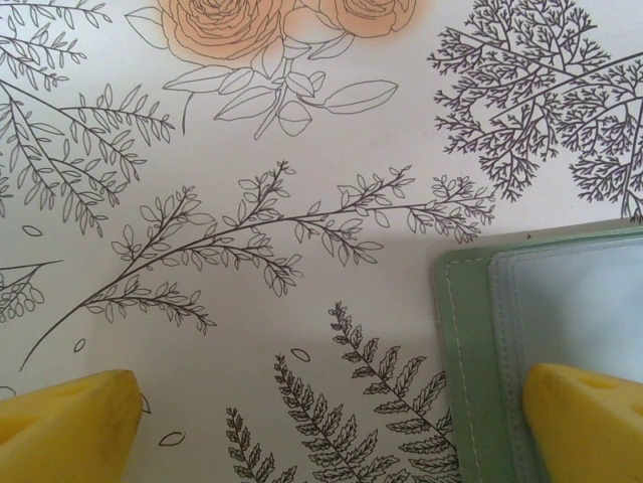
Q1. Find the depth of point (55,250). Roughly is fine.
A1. approx. 4 in

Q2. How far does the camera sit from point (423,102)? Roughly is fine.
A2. approx. 4 in

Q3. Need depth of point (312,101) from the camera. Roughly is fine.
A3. approx. 4 in

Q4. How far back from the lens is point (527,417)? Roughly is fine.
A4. approx. 4 in

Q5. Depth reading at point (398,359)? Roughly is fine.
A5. approx. 4 in

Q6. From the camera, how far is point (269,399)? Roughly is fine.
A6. approx. 4 in

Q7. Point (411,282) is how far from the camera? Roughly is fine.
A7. approx. 4 in

